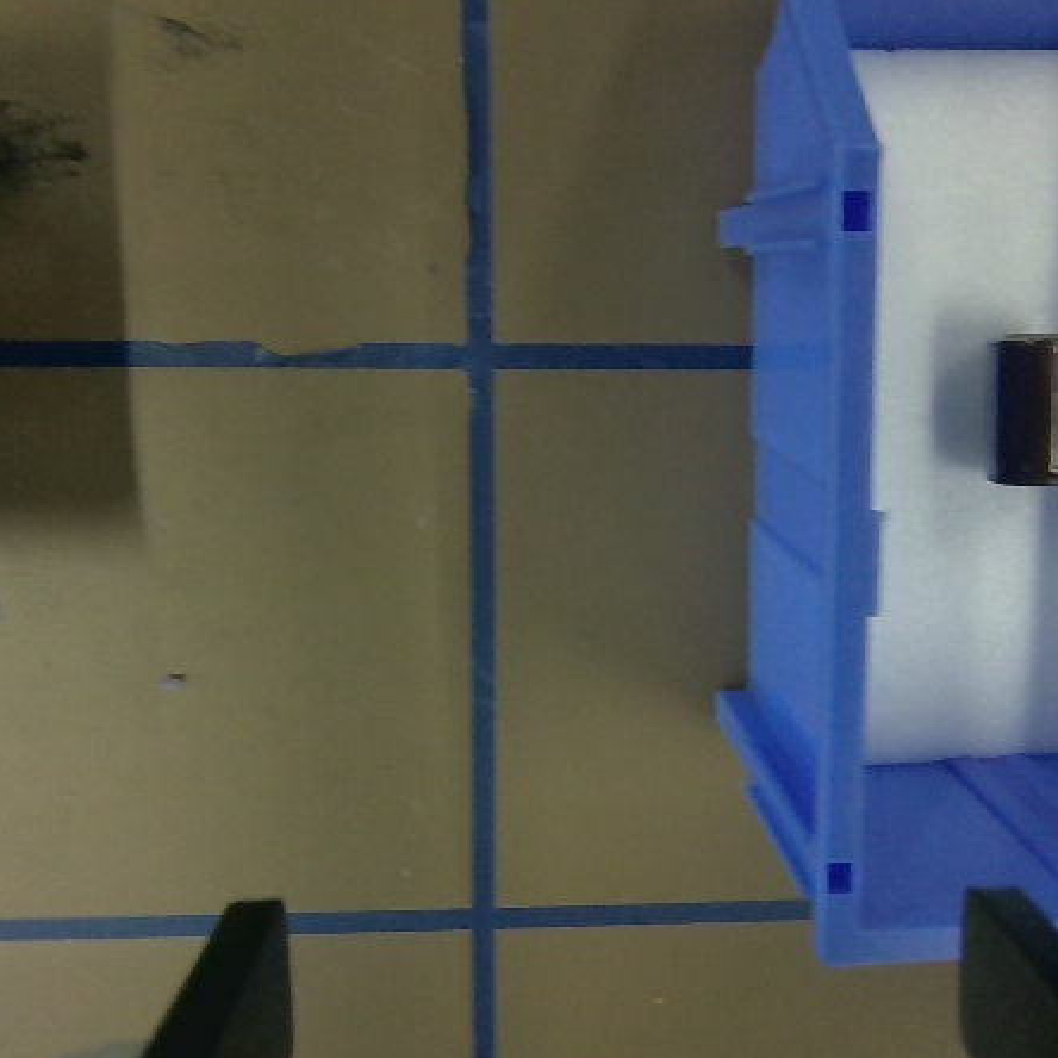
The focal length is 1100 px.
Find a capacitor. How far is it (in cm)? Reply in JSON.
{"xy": [1035, 365], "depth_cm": 39.4}
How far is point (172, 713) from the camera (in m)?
0.441
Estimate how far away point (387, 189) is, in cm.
40.4
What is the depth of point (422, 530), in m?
0.431
